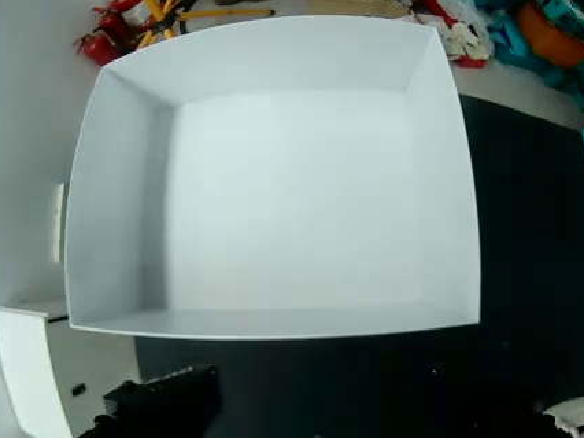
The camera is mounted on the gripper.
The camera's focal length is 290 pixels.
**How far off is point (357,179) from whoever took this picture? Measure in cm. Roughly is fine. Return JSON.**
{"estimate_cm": 35}

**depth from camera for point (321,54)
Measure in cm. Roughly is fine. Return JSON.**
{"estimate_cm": 30}

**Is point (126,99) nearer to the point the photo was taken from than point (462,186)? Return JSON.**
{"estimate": false}

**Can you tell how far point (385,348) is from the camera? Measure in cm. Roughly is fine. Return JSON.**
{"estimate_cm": 31}

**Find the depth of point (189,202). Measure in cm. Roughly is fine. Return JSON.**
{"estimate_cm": 36}

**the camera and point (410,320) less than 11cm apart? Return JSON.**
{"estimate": false}

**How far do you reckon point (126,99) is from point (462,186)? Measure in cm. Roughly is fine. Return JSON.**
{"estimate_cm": 40}

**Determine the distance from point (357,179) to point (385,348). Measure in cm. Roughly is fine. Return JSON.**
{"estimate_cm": 21}

